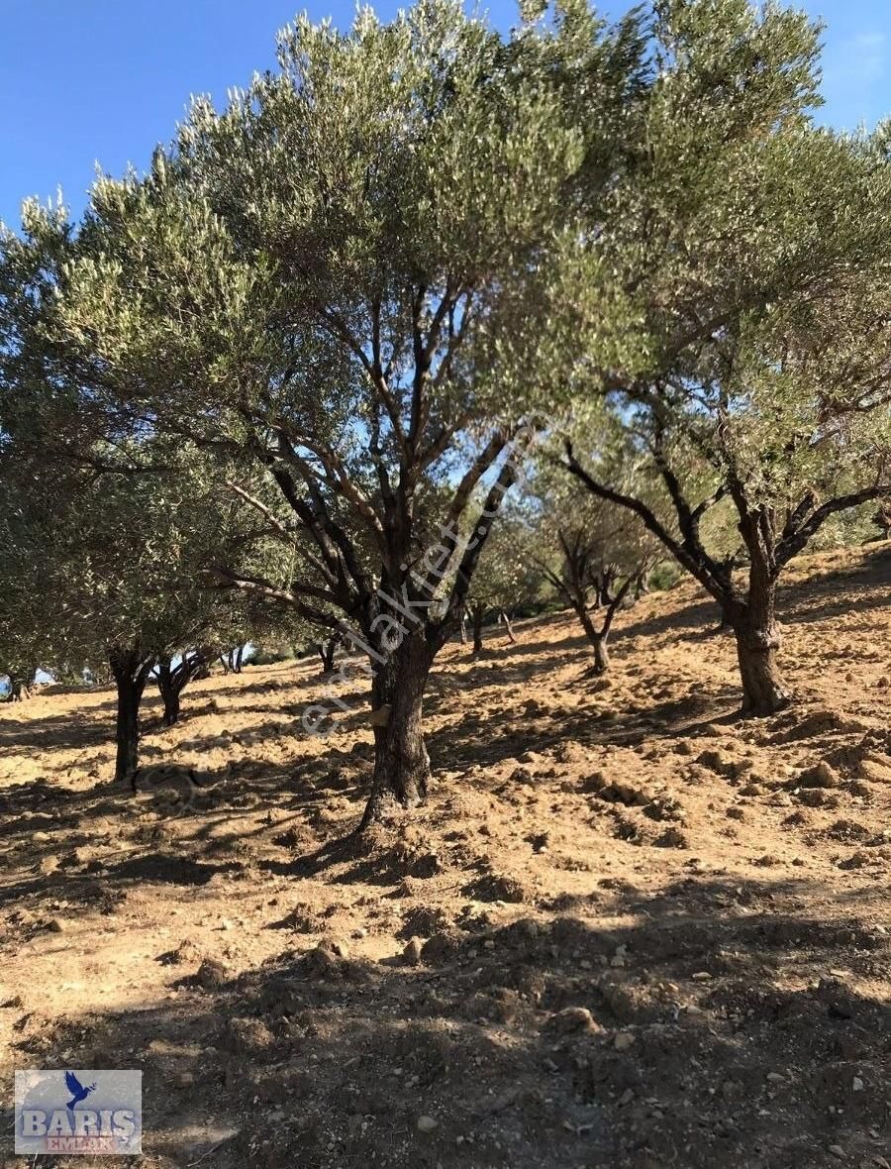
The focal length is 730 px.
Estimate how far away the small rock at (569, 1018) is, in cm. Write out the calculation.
Opposite edges: (548, 1025), (594, 1019)
Actual size ≈ 25.6 cm
Size in the image = √((594 − 548)² + (1025 − 1019)²) = 46 px
Depth = focal length × actual size / size in the image = 730 × 25.6 / 46 = 406.3 cm
